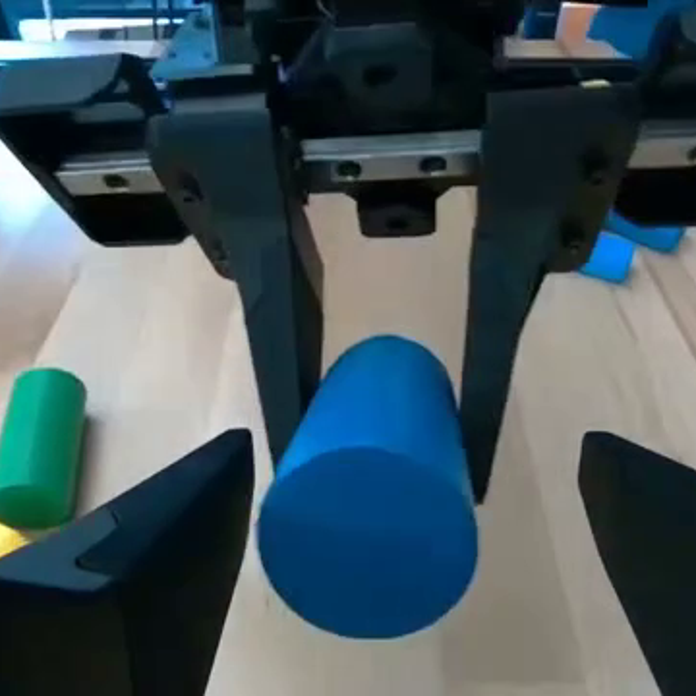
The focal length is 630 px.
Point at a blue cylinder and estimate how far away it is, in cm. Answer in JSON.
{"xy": [366, 524], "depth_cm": 8.1}
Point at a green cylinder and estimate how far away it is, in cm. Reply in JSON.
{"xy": [31, 484], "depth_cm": 22.6}
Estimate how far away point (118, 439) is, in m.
0.276
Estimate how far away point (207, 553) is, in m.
0.083
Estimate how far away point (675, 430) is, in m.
0.279
